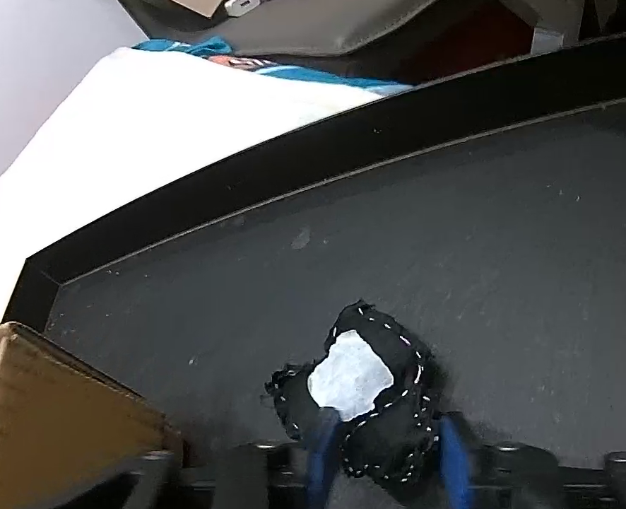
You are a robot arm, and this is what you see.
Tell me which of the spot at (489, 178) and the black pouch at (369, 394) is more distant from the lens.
The spot at (489, 178)
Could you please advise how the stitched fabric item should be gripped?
Please grip it gently and evenly from both sides so that the stitching isn't pulled.
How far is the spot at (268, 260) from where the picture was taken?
252mm
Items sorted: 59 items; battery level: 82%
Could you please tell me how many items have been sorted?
59 items have been sorted.
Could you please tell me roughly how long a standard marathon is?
A standard marathon is about 42.2 kilometres long.
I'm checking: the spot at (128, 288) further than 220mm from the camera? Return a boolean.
True
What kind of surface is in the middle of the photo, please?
A dark, flat surface with a raised edge
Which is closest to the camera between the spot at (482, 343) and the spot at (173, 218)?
The spot at (482, 343)
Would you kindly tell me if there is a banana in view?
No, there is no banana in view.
